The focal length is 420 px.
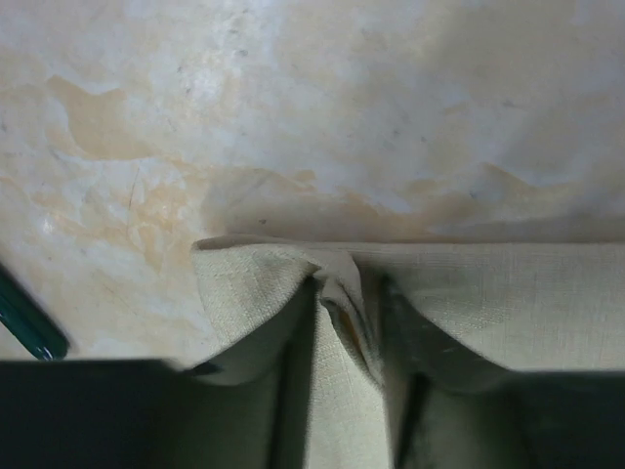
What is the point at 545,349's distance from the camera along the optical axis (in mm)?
131

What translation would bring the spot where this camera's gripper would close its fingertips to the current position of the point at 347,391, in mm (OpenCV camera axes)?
(1, 41, 13)

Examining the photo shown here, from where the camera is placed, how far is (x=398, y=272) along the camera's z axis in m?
0.135

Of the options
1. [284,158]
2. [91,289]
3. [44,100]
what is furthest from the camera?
[91,289]

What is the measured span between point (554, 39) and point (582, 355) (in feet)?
0.313

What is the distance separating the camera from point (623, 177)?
0.109 metres

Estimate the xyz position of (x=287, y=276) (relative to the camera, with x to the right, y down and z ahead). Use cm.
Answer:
(-0.8, 1.4, 14.7)

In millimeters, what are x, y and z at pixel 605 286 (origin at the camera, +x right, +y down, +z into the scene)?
(86, 15, 115)

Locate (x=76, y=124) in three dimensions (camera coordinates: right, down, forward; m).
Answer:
(-0.086, -0.040, 0.162)

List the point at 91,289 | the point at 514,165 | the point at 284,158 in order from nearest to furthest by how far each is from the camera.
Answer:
1. the point at 514,165
2. the point at 284,158
3. the point at 91,289

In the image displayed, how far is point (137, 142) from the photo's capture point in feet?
0.514

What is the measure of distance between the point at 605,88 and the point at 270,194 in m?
0.104

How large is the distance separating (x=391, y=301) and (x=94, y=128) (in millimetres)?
124

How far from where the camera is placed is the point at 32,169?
180 millimetres

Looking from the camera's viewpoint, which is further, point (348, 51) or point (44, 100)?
point (44, 100)

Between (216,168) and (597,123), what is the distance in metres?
0.118

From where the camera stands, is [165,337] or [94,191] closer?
[94,191]

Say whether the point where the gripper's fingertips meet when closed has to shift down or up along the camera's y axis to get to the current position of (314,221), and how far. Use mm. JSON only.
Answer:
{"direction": "up", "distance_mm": 24}

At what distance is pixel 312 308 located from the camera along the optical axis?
0.405ft

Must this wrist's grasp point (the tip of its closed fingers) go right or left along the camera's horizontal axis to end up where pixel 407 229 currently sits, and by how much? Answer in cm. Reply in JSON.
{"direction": "right", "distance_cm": 1.9}

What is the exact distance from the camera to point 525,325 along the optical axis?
12.9cm

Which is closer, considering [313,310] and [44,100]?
[313,310]

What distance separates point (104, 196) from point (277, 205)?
0.075m

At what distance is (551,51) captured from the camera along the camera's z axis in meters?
0.101

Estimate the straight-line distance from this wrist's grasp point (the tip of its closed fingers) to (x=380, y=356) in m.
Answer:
0.026

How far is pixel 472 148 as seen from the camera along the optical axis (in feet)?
0.390

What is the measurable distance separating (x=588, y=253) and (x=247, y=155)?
110 mm
